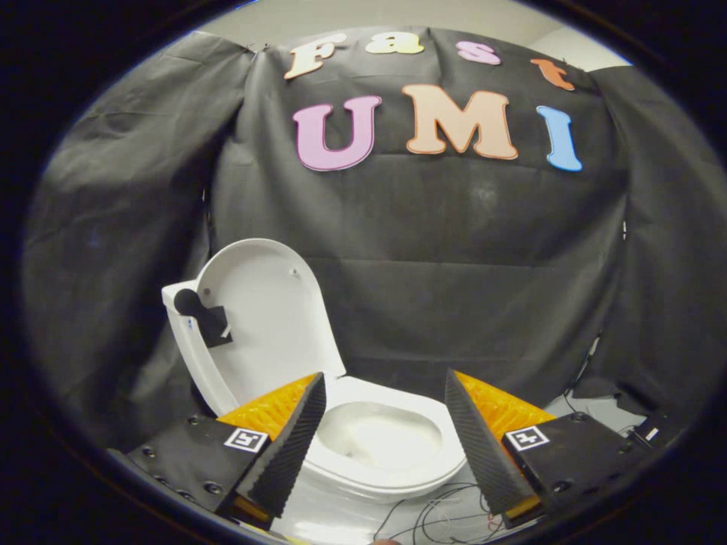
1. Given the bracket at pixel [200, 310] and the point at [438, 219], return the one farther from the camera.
The point at [438, 219] is the more distant one.
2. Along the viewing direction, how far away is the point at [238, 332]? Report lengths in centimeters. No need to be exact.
Depth: 44 cm.
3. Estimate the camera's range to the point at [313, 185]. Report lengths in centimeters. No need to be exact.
Maybe 73 cm.
